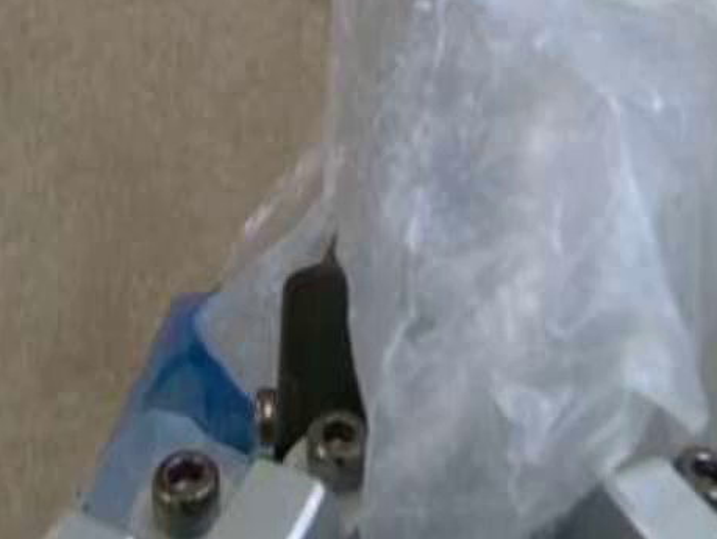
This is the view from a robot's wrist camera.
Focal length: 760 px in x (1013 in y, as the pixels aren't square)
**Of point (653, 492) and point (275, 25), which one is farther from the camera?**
point (275, 25)

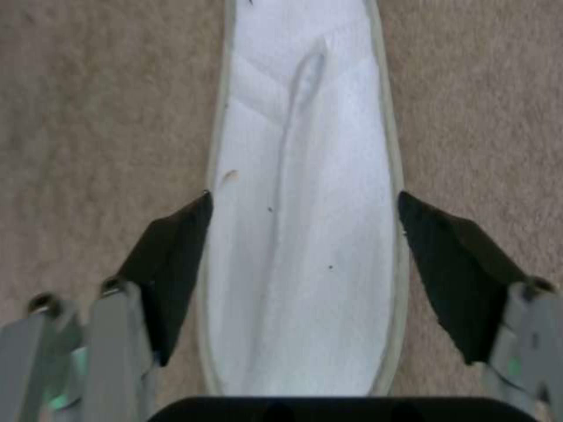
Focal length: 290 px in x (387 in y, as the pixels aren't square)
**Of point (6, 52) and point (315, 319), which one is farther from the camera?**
point (6, 52)

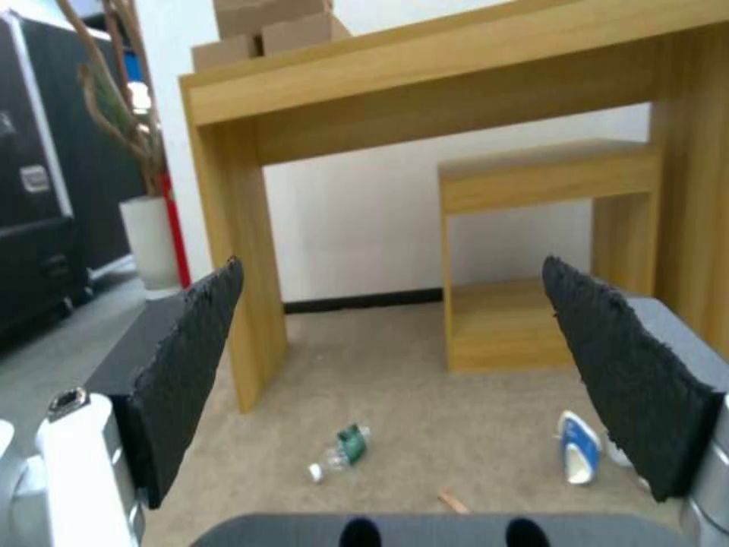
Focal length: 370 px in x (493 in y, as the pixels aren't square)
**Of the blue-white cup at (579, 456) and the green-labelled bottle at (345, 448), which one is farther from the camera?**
the green-labelled bottle

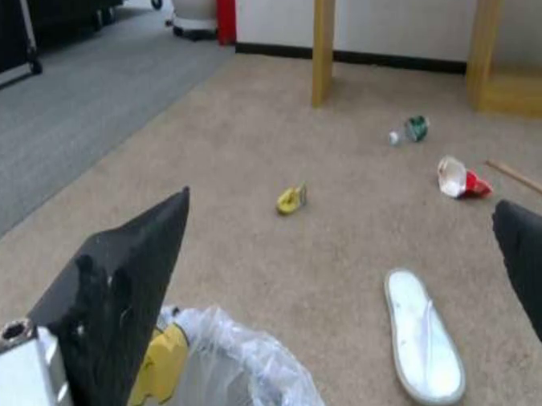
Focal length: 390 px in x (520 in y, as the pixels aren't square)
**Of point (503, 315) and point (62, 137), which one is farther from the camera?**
point (62, 137)

